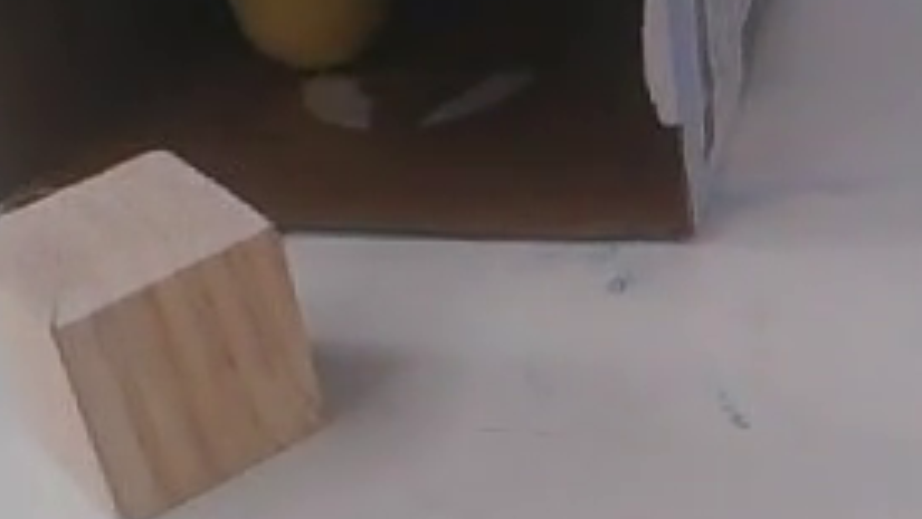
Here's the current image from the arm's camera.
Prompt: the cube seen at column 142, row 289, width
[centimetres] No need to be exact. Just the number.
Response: 8

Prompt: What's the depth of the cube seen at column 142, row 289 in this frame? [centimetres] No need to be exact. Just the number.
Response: 38

